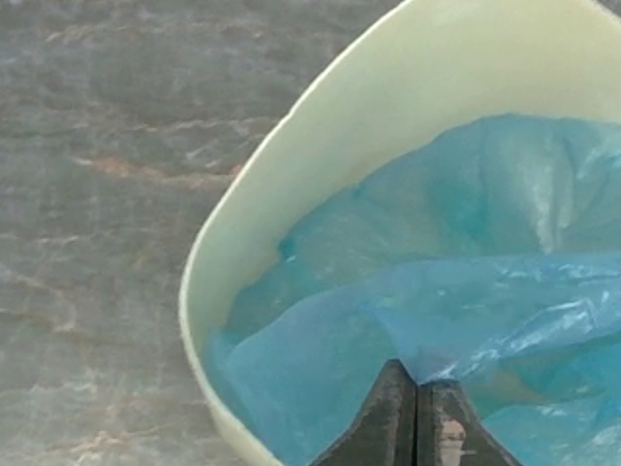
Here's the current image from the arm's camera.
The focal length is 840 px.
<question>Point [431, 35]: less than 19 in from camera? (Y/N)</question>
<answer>Y</answer>
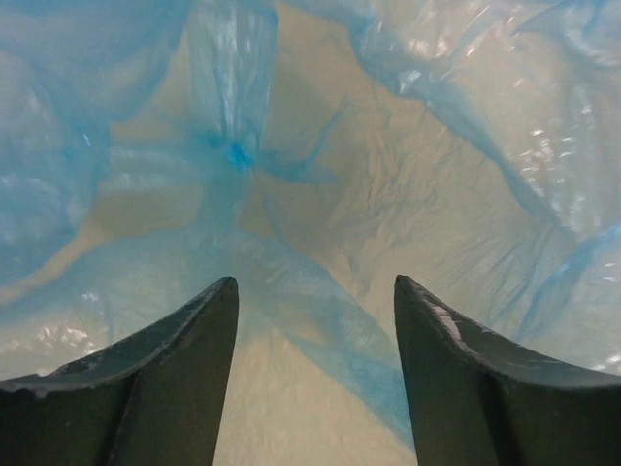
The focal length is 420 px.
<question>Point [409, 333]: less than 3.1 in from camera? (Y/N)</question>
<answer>N</answer>
